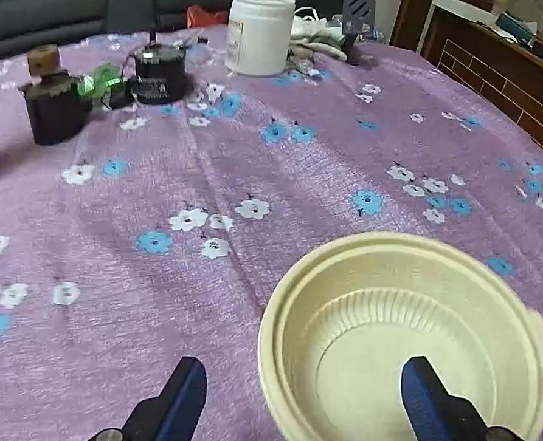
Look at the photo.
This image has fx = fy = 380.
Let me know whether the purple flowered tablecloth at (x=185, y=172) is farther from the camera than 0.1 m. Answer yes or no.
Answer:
yes
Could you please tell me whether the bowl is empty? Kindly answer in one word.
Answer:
Yes
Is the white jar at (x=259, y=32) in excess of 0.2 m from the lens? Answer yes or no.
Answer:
yes
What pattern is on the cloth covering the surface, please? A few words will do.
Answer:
White and blue flowers
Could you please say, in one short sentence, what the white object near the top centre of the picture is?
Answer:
It is a white jar-like container.
